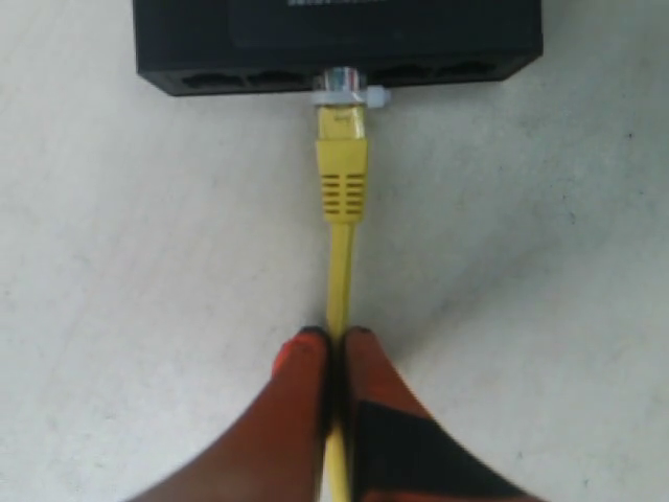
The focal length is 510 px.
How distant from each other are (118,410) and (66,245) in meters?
0.042

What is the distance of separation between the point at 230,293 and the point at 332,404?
0.118ft

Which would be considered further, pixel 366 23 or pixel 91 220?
pixel 91 220

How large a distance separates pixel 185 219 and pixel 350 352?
0.175 ft

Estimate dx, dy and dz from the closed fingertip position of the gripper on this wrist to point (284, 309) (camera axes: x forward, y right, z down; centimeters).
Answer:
(0.6, -1.3, -1.2)

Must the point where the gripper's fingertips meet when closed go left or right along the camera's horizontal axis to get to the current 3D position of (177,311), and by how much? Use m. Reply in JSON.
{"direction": "left", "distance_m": 0.040}

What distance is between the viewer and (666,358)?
0.127 meters

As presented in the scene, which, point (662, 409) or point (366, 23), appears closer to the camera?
point (366, 23)

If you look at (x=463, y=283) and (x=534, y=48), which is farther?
(x=463, y=283)

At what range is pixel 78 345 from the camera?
0.127 meters

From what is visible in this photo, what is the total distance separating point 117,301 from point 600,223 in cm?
11.9

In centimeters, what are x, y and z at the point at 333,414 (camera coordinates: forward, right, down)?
(11.4, 0.0, 4.1)

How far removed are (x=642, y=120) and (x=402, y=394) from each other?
90mm

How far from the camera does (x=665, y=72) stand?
124 millimetres

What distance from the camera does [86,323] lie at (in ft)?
0.415

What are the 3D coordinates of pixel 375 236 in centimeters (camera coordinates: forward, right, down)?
(12.5, 1.0, 0.2)

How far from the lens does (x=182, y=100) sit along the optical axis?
0.124 meters

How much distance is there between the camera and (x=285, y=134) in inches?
4.89

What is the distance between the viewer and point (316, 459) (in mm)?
72

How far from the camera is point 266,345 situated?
0.126 m

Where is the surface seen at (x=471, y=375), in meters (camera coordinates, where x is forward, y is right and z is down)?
(0.127, 0.034, 0.036)

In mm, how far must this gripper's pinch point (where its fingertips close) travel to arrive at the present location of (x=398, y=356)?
16

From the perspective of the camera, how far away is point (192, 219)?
12.5 centimetres

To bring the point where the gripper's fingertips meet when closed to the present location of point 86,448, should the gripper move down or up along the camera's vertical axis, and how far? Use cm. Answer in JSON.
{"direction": "down", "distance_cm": 2.2}
